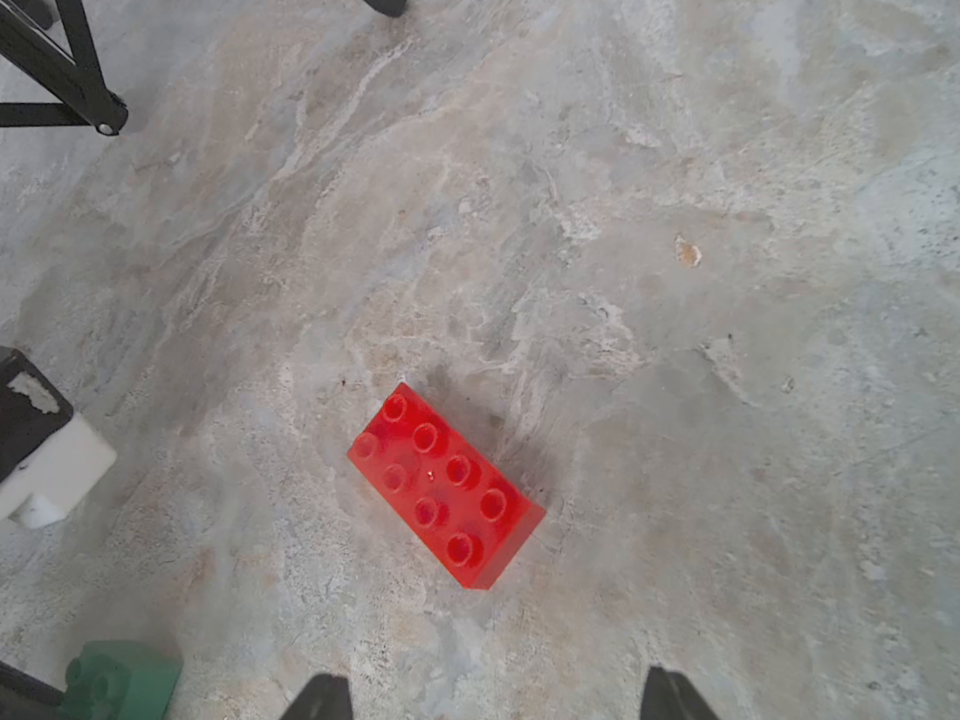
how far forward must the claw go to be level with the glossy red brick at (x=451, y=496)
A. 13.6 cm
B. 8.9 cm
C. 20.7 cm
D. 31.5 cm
B.

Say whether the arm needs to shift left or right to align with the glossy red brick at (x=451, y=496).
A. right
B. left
B.

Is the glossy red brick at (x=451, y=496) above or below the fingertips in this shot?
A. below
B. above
B.

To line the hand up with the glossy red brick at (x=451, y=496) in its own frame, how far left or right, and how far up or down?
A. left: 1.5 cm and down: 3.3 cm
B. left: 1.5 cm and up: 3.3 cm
A.

